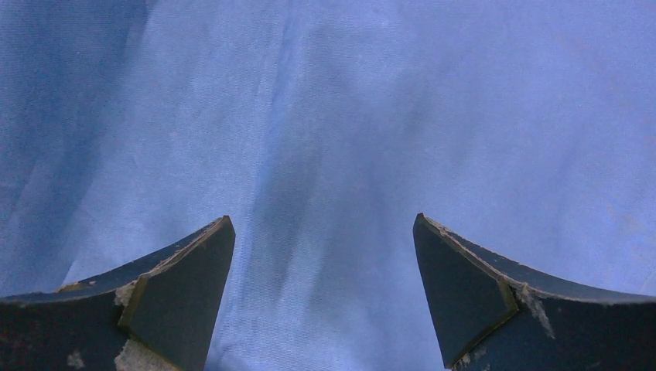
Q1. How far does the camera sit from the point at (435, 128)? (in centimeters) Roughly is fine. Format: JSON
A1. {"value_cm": 21}

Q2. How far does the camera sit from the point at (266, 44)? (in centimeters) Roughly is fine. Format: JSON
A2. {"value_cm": 19}

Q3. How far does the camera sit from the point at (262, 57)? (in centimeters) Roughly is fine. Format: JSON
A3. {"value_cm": 19}

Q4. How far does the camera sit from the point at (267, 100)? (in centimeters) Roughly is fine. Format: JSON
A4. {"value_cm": 19}

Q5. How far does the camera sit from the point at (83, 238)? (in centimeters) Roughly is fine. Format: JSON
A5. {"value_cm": 18}

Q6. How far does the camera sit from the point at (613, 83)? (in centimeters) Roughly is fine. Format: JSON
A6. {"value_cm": 23}

